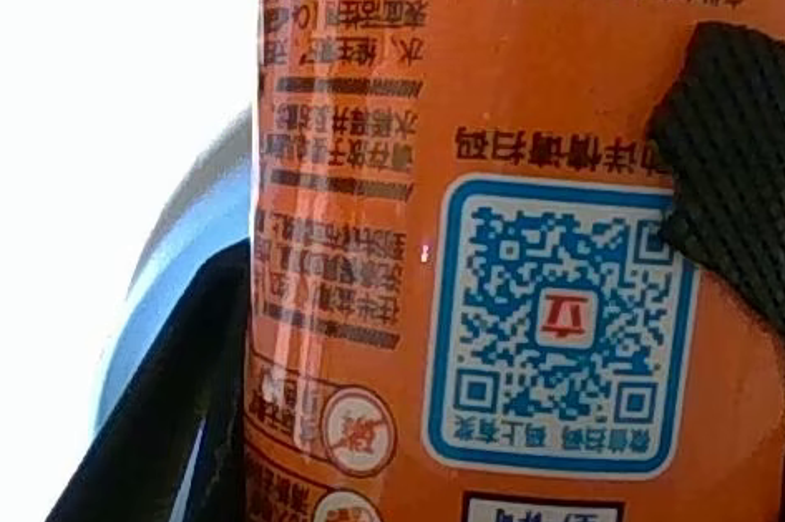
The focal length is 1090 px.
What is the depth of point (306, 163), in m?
0.093
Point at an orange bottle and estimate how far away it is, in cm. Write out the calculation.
Pixel: (523, 383)
Opposite edges: (254, 243), (746, 307)
Apparent size = √((746 − 254)² + (307 − 243)²) = 496 px
Actual size ≈ 4.3 cm
Distance from the camera = focal length × actual size ÷ apparent size = 1090 × 4.3 ÷ 496 = 9.4 cm
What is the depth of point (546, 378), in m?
0.087
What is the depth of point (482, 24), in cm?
8.3
